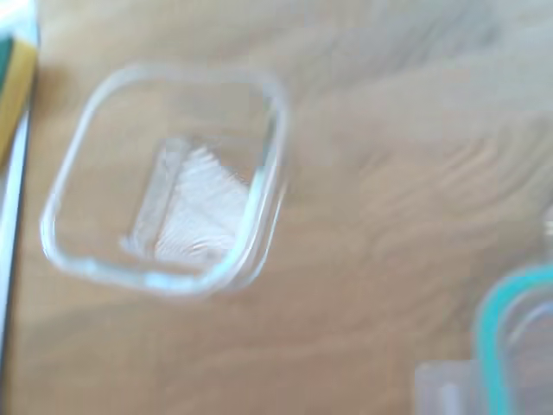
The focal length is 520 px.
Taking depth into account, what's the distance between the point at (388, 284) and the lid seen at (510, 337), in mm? roughly 59 millimeters
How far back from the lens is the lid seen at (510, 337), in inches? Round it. roughly 9 inches
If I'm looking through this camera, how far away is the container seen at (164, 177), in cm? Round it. roughly 33 centimeters
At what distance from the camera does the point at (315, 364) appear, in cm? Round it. roughly 26 centimeters
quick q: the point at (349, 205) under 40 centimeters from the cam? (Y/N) Y
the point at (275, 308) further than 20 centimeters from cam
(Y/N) Y
